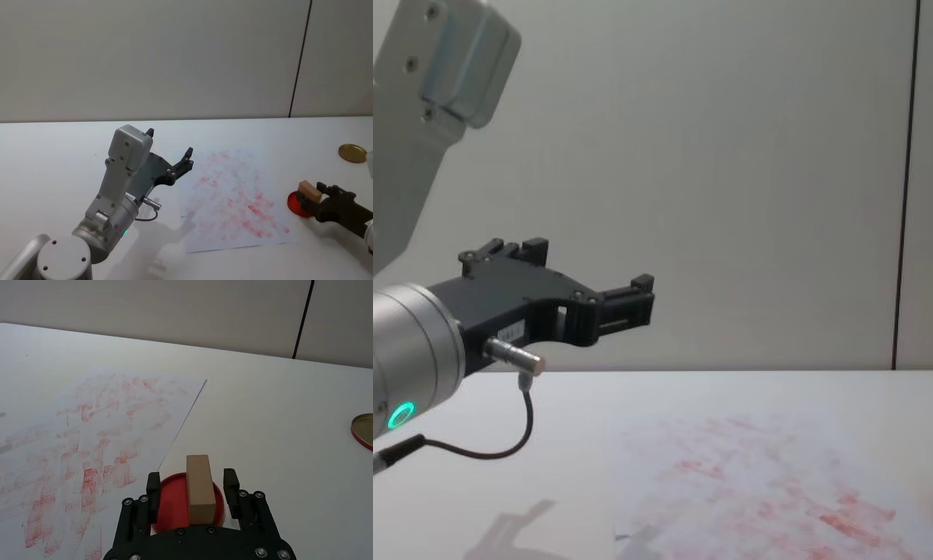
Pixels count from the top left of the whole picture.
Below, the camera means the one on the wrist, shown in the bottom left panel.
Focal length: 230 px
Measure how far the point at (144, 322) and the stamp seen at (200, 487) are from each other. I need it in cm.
40.9 centimetres
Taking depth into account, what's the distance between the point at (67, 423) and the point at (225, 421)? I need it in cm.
20.3 centimetres
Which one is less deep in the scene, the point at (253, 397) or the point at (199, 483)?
The point at (199, 483)
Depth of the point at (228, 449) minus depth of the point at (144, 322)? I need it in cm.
-21.7 centimetres
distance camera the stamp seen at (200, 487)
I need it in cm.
15.7 centimetres
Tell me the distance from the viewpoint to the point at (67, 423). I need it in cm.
29.8 centimetres
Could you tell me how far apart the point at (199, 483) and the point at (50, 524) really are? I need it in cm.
13.9 centimetres
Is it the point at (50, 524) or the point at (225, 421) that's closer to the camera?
The point at (50, 524)
